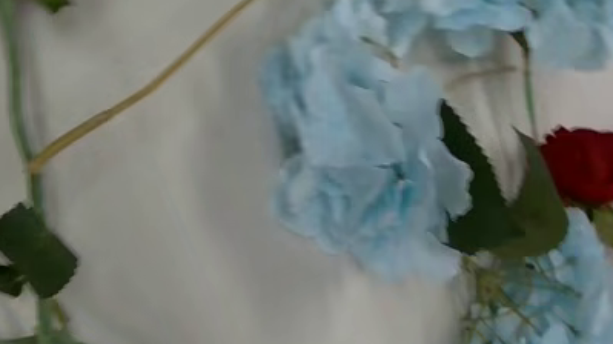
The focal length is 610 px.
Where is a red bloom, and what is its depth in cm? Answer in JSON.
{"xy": [586, 166], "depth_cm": 47.1}
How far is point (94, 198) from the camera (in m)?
0.266
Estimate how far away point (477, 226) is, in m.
0.295
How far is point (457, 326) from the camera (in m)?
0.423
